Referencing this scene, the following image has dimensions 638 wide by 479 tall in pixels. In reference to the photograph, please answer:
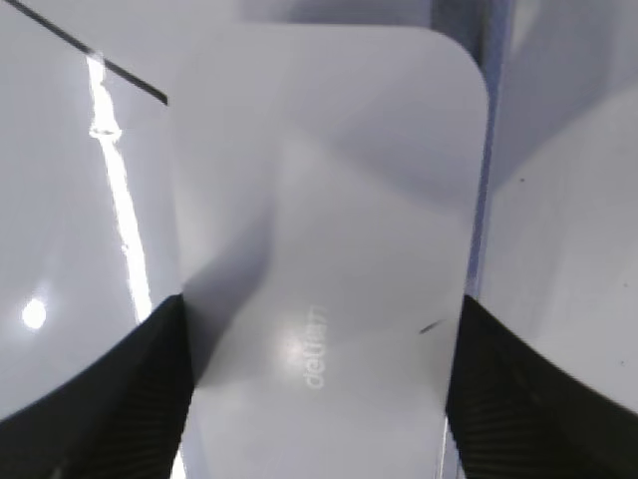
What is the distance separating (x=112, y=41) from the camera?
0.135 metres

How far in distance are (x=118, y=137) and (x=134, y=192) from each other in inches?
0.69

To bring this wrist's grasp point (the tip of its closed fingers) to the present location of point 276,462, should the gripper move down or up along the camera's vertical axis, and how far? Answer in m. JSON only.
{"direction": "down", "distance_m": 0.038}

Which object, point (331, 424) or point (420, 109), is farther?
point (331, 424)

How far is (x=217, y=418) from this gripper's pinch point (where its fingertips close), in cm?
3.5

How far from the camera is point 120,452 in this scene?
0.073m

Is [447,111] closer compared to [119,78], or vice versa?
[447,111]

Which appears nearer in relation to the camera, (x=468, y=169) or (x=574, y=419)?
(x=574, y=419)

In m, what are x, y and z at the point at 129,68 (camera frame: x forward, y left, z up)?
(0.138, 0.054, 0.043)

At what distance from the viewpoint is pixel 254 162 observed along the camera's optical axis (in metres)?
0.096

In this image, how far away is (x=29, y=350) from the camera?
193mm

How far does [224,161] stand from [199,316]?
0.121 feet

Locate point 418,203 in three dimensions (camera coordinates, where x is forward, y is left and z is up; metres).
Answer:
(0.095, -0.019, 0.004)

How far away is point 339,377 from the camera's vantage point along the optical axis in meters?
0.113

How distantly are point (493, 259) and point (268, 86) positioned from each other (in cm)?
8.9

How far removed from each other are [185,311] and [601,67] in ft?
0.372

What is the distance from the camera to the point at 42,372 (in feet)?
0.649

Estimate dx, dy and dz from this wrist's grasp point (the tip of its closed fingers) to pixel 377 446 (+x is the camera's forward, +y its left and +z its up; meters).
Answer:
(0.002, -0.015, -0.031)

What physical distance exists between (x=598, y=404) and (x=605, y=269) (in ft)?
0.263

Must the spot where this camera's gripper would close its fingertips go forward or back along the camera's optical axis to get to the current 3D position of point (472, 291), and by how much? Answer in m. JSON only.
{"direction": "forward", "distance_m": 0.031}

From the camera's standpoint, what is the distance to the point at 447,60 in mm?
88

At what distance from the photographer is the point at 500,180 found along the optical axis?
0.443 feet

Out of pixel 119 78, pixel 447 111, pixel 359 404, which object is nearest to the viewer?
pixel 447 111

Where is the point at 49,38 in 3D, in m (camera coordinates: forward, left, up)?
(0.138, 0.076, 0.051)

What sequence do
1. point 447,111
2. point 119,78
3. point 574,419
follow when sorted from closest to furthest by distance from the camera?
1. point 574,419
2. point 447,111
3. point 119,78

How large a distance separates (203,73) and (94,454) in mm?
66

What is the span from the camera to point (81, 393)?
7.7 centimetres
